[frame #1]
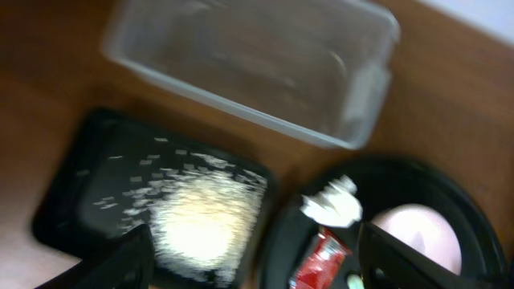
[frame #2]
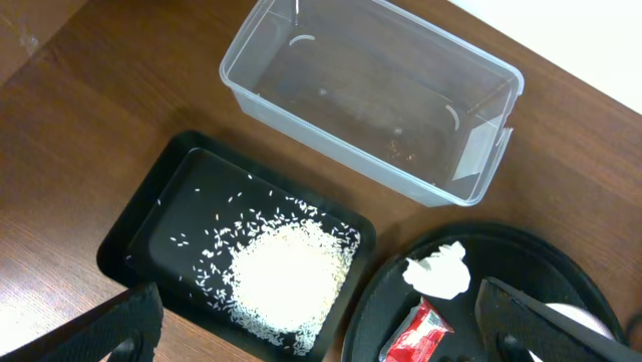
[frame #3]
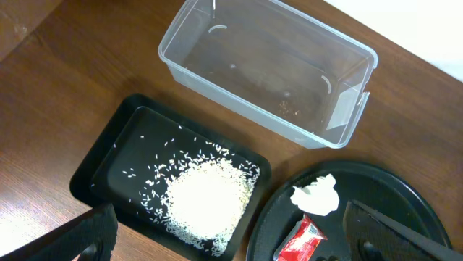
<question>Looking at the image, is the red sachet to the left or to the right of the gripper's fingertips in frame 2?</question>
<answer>right</answer>
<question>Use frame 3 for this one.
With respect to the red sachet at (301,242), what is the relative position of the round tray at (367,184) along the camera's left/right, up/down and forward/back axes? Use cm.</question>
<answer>13.6 cm right, 8.4 cm up and 4.9 cm forward</answer>
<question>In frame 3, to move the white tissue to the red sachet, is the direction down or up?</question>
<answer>down</answer>
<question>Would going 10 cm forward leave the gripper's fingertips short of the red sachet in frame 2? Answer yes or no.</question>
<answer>yes</answer>
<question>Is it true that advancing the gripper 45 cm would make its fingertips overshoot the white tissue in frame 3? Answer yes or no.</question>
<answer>yes</answer>
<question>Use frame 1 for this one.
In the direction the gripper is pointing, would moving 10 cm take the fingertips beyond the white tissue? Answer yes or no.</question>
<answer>no</answer>
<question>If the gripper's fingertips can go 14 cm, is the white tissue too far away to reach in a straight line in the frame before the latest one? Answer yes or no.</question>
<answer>yes</answer>
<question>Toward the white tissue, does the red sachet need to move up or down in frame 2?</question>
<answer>up</answer>
